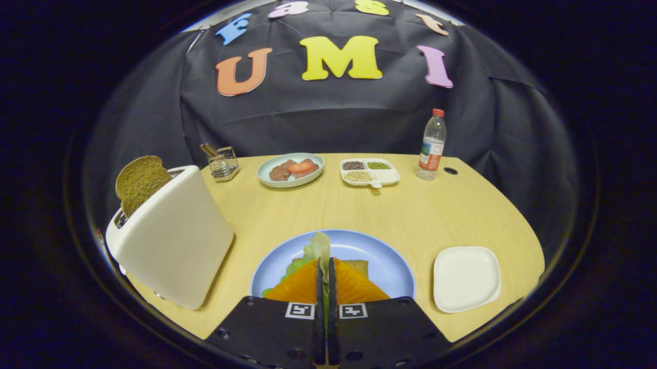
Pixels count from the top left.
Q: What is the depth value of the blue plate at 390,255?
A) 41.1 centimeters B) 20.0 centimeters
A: B) 20.0 centimeters
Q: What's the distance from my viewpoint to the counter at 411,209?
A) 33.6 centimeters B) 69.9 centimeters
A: A) 33.6 centimeters
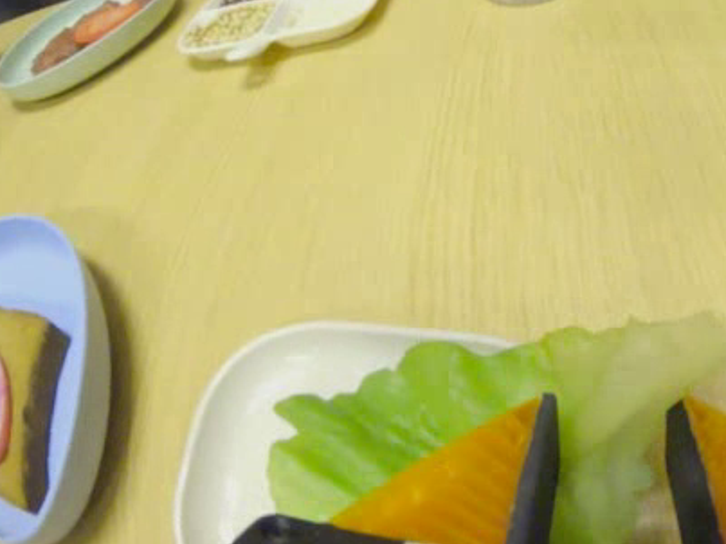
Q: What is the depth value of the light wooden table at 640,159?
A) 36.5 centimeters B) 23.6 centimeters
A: B) 23.6 centimeters
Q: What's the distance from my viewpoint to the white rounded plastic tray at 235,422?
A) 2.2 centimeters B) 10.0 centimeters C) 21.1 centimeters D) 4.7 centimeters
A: C) 21.1 centimeters
